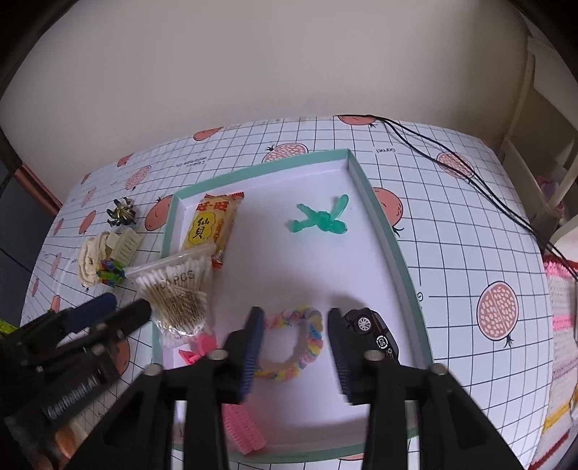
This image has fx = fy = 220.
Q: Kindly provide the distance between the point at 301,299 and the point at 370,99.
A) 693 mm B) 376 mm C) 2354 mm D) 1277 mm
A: B
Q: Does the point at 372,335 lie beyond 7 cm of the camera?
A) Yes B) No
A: A
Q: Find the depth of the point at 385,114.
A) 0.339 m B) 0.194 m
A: A
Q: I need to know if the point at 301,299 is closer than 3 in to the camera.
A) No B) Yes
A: A
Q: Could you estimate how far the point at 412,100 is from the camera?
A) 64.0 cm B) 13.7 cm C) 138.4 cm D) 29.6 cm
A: D
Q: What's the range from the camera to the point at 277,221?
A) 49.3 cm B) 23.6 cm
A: B
